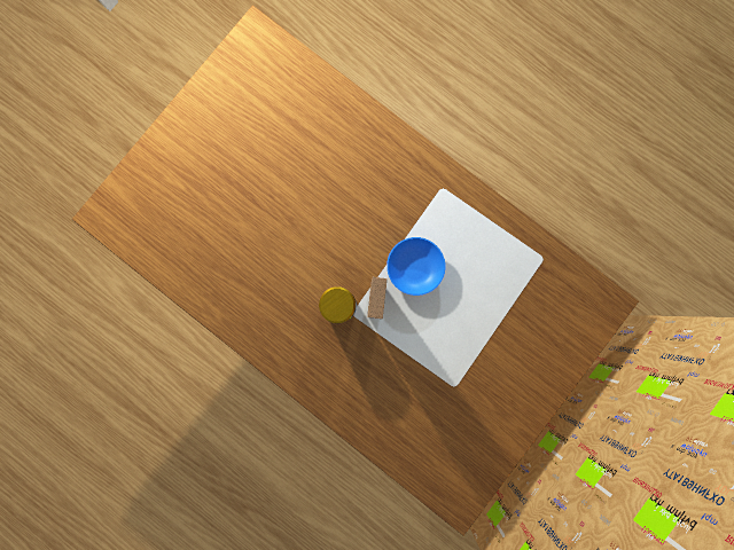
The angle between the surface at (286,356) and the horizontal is 0 deg.
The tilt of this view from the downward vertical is 4 deg.
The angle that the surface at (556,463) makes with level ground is 90 deg.
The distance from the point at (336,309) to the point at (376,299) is 0.12 metres.
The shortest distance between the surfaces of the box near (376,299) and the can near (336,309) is 0.03 metres.
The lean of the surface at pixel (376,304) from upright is 90 deg.
